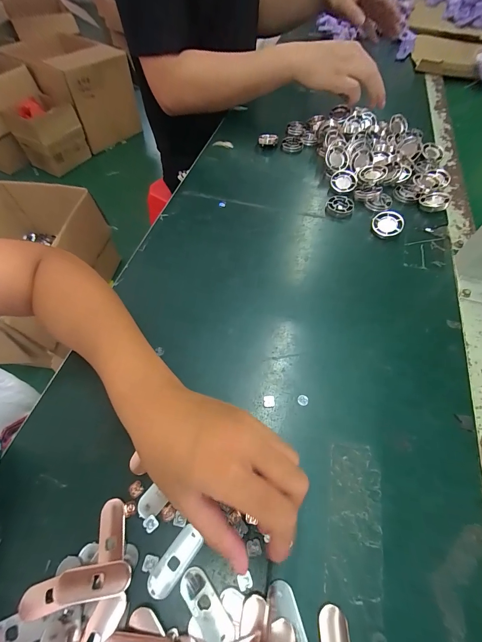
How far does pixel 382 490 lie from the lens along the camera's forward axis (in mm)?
237

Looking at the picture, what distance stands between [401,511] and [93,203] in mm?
1293

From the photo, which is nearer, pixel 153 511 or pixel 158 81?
pixel 153 511

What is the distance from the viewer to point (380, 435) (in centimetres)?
25.9

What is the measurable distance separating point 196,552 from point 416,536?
0.168 meters

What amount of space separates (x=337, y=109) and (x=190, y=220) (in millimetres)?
387

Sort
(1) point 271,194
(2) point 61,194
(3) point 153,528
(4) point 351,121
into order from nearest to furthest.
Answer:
(3) point 153,528 < (1) point 271,194 < (4) point 351,121 < (2) point 61,194

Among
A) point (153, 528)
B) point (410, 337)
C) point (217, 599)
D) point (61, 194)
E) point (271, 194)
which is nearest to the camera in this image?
point (217, 599)

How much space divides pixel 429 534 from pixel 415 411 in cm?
9.6

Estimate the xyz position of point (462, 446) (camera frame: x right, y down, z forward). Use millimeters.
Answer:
(196, 111, 255)

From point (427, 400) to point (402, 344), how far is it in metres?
0.060

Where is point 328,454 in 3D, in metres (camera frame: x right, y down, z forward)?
(0.077, 0.117, 0.251)

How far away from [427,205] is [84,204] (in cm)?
117.0

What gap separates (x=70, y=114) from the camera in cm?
154.9

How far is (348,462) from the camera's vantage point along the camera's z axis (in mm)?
249

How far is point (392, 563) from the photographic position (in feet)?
0.699

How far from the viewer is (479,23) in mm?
974

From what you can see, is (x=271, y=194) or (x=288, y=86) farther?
(x=288, y=86)

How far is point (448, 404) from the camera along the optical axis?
27.5 centimetres

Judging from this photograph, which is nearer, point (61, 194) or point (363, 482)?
point (363, 482)

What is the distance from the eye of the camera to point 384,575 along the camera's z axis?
0.210m

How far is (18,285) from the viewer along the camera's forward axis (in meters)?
0.276

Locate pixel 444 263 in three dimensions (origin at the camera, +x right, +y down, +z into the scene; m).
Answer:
(0.264, -0.074, 0.374)
